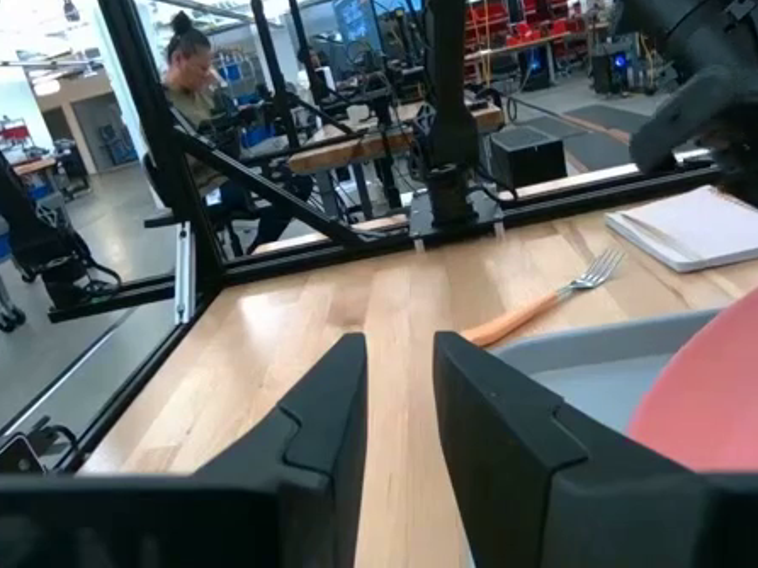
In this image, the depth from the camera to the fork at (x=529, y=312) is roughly 19.8 inches.
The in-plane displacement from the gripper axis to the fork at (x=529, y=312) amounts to 5.8 inches right and 6.5 inches down.
